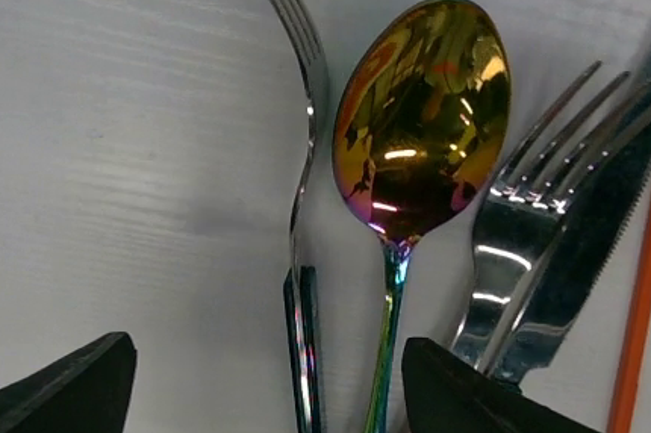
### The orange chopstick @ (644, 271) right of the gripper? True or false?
True

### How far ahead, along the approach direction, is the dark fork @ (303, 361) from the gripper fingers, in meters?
Looks like 0.020 meters.

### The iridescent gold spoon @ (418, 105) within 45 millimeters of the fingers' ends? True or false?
False

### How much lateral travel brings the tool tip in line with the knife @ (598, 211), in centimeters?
Just about 9.1 centimeters right.

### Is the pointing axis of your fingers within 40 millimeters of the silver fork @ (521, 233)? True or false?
False

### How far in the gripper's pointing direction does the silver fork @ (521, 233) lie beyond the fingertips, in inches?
1.4 inches more.

